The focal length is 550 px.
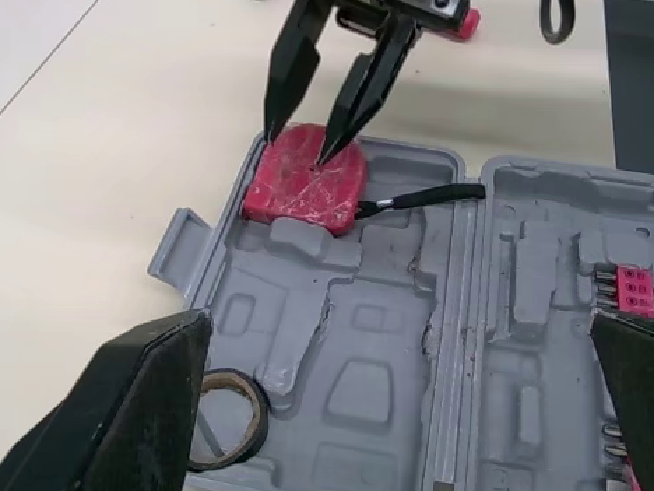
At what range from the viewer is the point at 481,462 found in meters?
0.21

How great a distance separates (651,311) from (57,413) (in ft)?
0.81

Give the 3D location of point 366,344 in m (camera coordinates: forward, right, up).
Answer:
(0.249, 0.018, -0.045)

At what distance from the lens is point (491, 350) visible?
0.24 m

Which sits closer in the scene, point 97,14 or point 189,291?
point 189,291

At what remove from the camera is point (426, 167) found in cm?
30.4

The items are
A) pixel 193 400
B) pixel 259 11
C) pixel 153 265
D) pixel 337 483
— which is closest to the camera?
pixel 193 400

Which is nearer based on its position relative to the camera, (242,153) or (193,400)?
(193,400)

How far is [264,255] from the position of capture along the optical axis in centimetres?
28.1

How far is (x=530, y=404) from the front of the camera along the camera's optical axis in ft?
0.73

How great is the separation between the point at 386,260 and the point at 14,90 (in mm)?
304

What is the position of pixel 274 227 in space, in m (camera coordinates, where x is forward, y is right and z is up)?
(0.280, -0.026, 0.009)

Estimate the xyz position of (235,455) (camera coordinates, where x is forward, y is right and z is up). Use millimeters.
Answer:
(214, -36, -82)

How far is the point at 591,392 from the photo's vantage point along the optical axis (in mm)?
227

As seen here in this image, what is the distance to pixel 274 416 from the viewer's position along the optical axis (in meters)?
0.23

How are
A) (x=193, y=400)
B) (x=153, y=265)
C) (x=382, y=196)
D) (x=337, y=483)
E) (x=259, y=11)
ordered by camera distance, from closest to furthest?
(x=193, y=400)
(x=337, y=483)
(x=153, y=265)
(x=382, y=196)
(x=259, y=11)

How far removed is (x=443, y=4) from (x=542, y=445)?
182 mm

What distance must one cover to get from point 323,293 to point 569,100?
0.21 m

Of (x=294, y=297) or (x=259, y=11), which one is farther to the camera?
(x=259, y=11)

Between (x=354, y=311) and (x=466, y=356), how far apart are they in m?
0.06

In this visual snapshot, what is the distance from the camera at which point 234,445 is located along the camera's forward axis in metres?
0.22

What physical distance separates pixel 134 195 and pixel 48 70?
6.16 inches

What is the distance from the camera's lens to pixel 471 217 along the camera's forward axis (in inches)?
10.75
